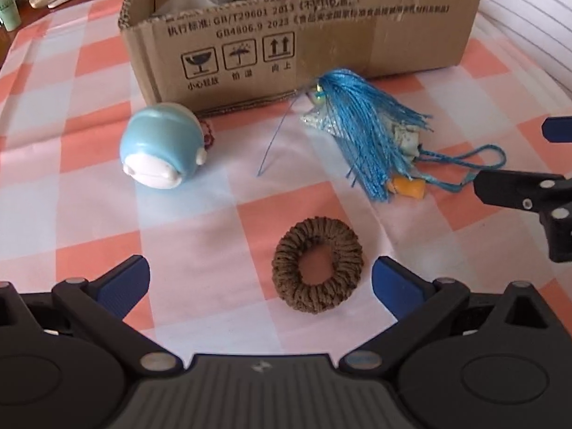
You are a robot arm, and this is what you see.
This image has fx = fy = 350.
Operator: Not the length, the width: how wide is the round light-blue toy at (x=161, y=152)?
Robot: 5 centimetres.
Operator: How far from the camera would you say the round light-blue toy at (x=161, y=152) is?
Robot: 17 centimetres.
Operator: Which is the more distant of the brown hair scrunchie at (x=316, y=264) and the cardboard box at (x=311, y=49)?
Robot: The cardboard box.
